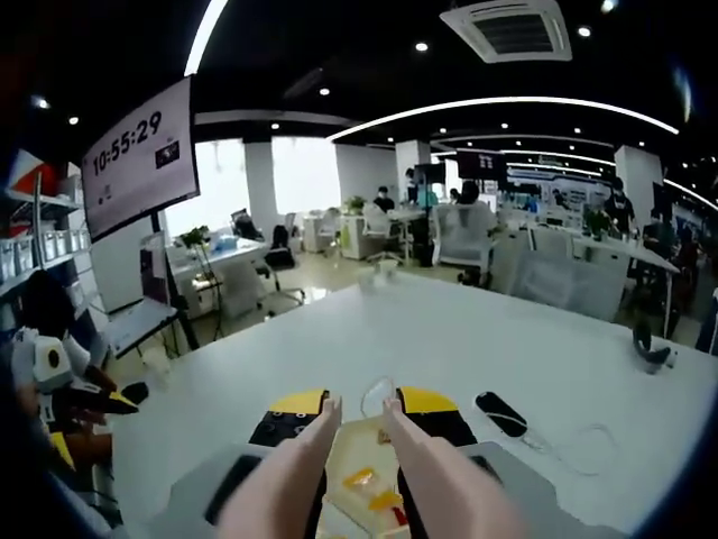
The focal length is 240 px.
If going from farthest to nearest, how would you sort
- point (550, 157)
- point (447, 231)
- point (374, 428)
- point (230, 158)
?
1. point (550, 157)
2. point (230, 158)
3. point (447, 231)
4. point (374, 428)

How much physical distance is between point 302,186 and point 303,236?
120.5 centimetres

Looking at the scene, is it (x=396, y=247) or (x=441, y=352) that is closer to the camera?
(x=441, y=352)

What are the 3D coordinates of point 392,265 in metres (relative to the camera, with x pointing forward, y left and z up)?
(0.948, -0.113, 0.053)

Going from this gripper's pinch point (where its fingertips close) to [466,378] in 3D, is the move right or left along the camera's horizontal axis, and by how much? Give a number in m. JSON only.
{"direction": "right", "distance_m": 0.196}

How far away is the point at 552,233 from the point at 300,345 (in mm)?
1631

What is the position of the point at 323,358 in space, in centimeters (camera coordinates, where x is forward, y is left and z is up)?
(53.0, 9.4, -18.7)

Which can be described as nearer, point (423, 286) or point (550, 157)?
point (423, 286)

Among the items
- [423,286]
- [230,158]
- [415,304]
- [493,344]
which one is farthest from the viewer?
[230,158]

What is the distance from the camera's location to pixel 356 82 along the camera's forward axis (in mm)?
2697

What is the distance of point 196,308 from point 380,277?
2.732 metres

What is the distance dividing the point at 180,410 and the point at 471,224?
2232mm

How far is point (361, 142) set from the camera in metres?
5.495

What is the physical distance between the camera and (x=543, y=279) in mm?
700

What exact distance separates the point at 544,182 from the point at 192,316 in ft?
25.506

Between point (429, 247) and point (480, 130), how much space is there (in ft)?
10.731

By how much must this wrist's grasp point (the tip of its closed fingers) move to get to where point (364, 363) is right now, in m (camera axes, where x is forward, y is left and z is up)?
(0.377, 0.011, -0.132)

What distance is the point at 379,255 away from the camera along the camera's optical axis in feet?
13.138

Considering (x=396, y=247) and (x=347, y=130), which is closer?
(x=396, y=247)

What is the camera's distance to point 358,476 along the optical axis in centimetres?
24.3

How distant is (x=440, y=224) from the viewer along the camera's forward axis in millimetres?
2031

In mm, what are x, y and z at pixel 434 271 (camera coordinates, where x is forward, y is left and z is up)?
(3253, -1000, 107)

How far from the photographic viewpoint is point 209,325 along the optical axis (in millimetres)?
2304

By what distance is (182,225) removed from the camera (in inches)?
132.47

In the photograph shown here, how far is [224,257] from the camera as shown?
5.972ft

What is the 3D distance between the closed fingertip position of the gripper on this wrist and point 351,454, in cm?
26.3

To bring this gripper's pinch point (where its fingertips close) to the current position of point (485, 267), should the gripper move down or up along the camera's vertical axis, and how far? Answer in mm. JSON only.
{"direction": "up", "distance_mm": 145}
